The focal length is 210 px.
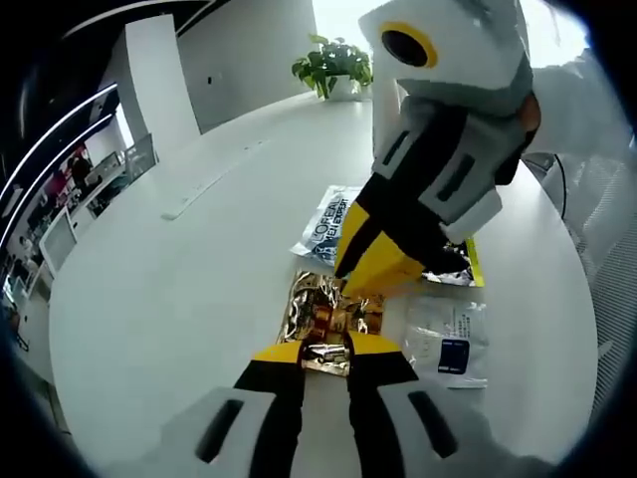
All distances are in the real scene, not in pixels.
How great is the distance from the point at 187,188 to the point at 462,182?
1.353ft

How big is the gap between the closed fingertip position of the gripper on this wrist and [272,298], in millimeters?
44

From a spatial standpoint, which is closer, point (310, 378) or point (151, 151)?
point (310, 378)

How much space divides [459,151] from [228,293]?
7.22 inches

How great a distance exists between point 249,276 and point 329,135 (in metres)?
0.345

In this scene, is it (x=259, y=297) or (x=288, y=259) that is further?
(x=288, y=259)

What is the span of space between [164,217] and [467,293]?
400 mm

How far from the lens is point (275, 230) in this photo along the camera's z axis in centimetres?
20.5

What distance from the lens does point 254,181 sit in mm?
291

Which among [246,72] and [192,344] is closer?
[192,344]

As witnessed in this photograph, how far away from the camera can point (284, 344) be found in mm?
99

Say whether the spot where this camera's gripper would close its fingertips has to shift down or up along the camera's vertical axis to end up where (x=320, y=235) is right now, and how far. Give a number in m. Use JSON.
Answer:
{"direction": "up", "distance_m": 0.054}

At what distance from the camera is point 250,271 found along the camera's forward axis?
172mm

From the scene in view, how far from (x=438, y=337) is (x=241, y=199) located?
261mm

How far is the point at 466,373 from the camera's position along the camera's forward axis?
0.285ft

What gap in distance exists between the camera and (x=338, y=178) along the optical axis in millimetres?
261

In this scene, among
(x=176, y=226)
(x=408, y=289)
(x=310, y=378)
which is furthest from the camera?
(x=176, y=226)

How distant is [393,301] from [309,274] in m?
0.066

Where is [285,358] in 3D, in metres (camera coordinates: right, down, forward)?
(-0.017, 0.054, 0.084)

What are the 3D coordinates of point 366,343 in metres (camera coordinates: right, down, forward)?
(0.021, 0.050, 0.090)

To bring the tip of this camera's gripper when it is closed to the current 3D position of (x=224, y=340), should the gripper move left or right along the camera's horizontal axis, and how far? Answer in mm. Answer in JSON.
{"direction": "left", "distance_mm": 69}

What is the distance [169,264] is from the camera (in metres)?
0.191

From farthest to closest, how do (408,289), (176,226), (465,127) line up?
(176,226)
(408,289)
(465,127)

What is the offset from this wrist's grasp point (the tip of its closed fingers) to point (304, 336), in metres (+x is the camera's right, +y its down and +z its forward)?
(-0.010, 0.013, 0.002)

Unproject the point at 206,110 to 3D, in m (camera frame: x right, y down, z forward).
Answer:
(-1.788, -1.977, 2.411)

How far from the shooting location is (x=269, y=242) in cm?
19.4

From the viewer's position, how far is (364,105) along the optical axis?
0.661 metres
